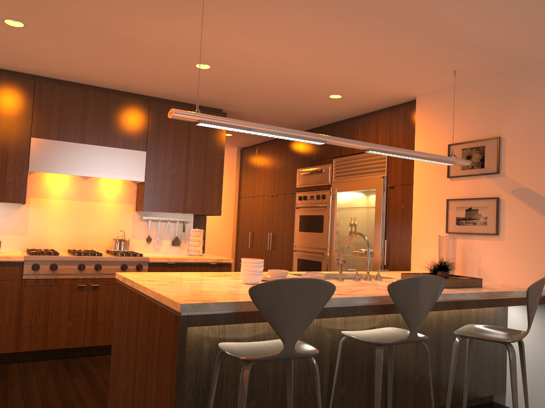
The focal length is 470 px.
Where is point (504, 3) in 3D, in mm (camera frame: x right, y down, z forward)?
(1322, -1140, 2686)

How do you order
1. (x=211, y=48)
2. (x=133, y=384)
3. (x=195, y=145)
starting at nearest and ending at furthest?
(x=133, y=384) < (x=211, y=48) < (x=195, y=145)

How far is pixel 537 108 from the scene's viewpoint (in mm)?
3501

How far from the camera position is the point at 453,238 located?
12.6ft

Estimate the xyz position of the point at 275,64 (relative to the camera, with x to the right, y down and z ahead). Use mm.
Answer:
(24, -1140, 3851)

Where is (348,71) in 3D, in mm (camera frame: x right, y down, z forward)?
(634, -1105, 3944)

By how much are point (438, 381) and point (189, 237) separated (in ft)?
10.5

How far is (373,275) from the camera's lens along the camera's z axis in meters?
3.85

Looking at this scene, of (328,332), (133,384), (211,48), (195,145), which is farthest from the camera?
(195,145)

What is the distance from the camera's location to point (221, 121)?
8.89 ft

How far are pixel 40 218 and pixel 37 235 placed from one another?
17cm

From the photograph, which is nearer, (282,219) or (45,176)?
(45,176)

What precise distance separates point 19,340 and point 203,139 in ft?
8.66

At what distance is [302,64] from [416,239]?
1936 mm

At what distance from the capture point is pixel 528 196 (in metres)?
3.52

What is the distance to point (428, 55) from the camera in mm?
3503

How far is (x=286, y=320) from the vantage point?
6.65 ft

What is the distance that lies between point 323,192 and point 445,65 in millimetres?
2426

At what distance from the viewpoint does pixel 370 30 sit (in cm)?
311

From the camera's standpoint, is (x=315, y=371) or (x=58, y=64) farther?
(x=58, y=64)

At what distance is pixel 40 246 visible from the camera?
4680mm

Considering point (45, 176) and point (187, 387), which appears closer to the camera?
point (187, 387)

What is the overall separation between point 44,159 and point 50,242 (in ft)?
2.82
